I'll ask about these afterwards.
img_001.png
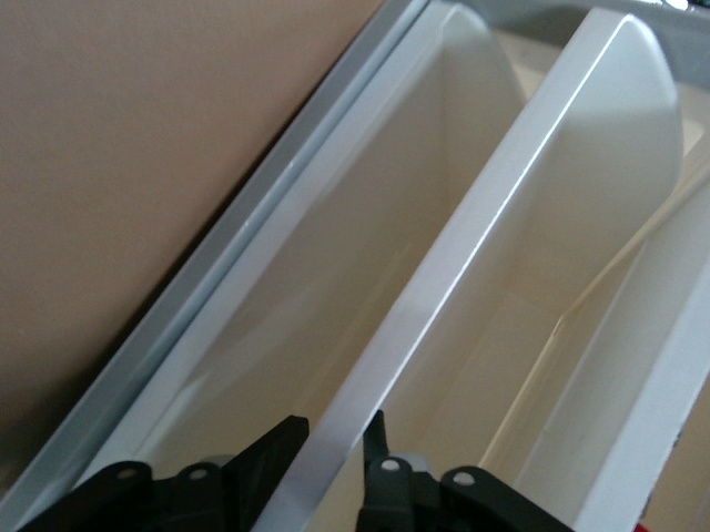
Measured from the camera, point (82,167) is 0.112 m away.
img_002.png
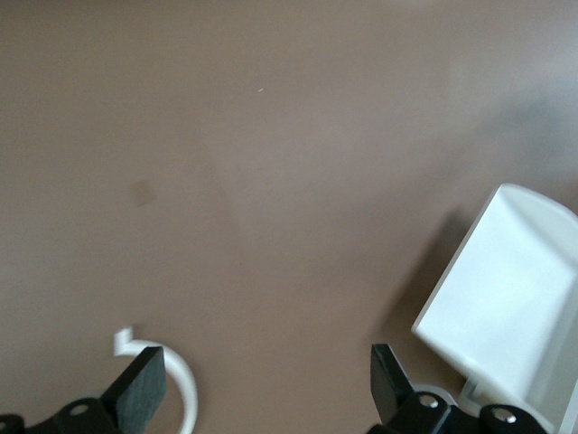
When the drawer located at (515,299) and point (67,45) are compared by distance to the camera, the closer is point (67,45).
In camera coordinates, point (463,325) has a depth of 0.482 m.
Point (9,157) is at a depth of 0.407 m.
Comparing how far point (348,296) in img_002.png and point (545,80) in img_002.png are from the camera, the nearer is point (348,296) in img_002.png.
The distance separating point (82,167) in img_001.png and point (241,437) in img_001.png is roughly 0.146 m.
